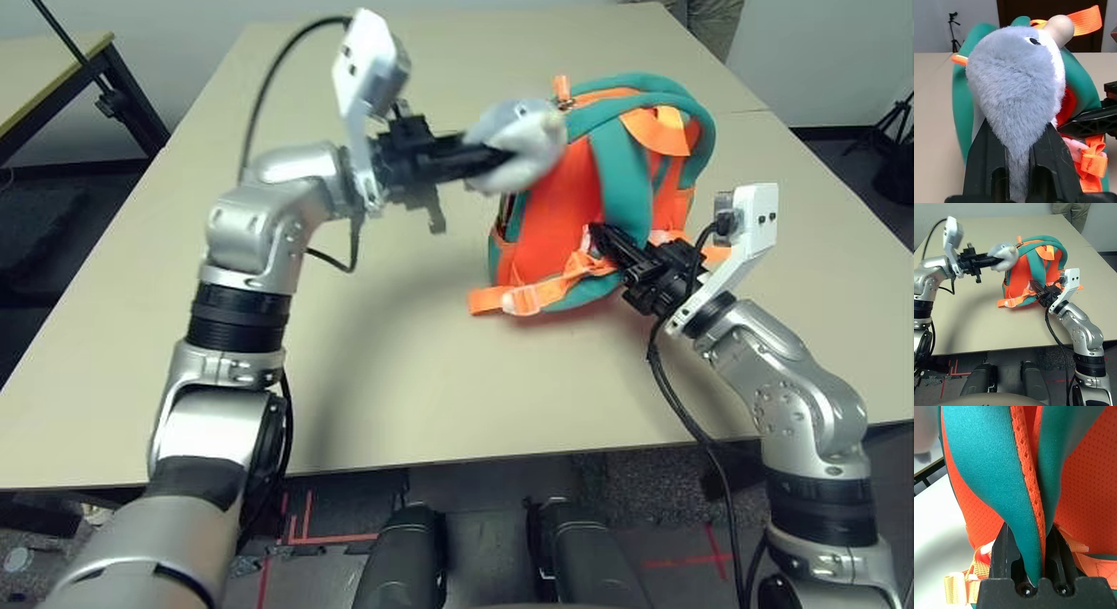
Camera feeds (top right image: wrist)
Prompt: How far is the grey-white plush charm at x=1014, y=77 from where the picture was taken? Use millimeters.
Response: 101 mm

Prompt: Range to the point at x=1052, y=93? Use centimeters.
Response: 10.3 cm

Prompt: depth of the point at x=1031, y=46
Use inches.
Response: 4.2 in

